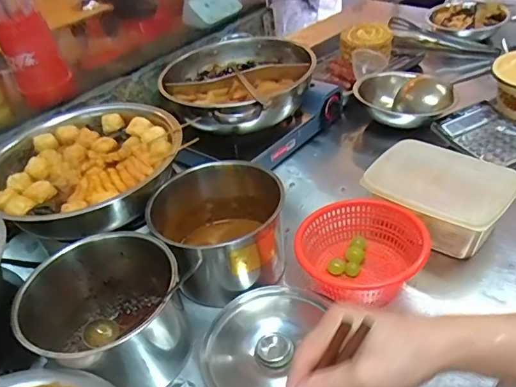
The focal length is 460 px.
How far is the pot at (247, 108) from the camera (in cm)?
89.4
